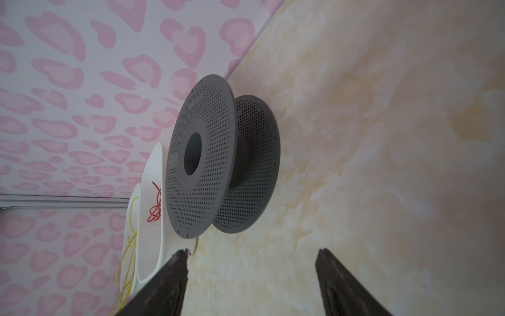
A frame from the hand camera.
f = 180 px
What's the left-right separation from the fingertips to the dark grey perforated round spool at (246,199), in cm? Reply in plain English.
Looks like 0.4 cm left.
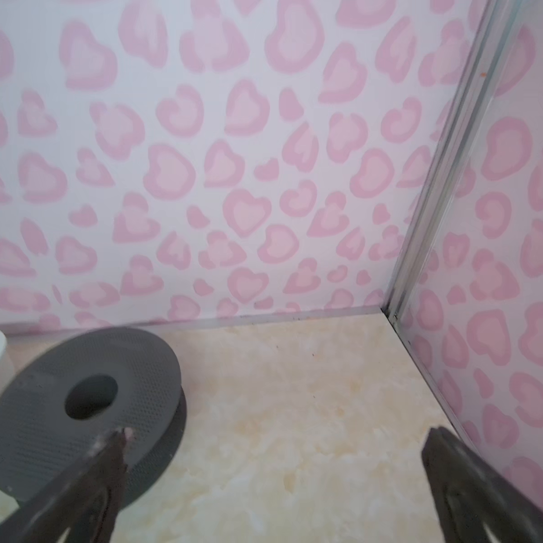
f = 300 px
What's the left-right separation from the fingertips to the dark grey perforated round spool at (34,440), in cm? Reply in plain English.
Looks like 24.5 cm left.
